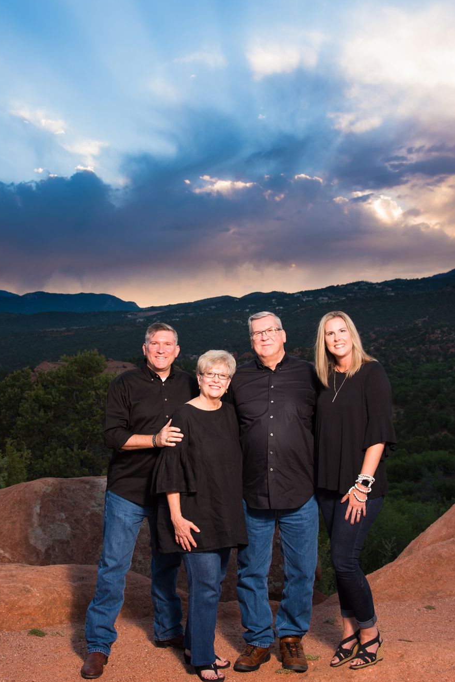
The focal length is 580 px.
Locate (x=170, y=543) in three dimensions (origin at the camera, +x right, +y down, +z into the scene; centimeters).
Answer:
(-40, 141, 404)

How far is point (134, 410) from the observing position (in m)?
4.46

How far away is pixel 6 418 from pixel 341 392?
25.5m

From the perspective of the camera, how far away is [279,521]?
432 cm

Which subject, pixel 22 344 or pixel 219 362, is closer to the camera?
pixel 219 362

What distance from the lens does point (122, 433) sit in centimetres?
433

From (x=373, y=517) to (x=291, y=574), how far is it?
816 millimetres

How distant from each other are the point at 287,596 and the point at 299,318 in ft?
215

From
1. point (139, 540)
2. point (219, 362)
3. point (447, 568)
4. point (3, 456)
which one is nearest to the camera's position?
point (219, 362)

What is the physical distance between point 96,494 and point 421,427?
81.7 feet

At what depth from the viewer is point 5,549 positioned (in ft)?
27.2

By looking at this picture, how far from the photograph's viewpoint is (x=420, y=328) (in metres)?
56.4

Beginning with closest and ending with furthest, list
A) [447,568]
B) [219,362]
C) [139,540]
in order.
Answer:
[219,362] → [447,568] → [139,540]

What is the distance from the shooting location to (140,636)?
502cm

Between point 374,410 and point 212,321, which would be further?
point 212,321

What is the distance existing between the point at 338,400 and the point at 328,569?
11.3 metres

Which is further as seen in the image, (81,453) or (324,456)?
(81,453)

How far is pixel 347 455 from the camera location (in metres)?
4.02

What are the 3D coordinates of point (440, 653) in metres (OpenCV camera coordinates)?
(1.59, 2.32, 4.31)

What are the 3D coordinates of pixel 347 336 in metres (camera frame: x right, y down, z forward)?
(0.85, -0.03, 4.11)

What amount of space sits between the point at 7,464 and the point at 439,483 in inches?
629

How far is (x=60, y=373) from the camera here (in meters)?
26.1

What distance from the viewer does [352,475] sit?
13.1 ft
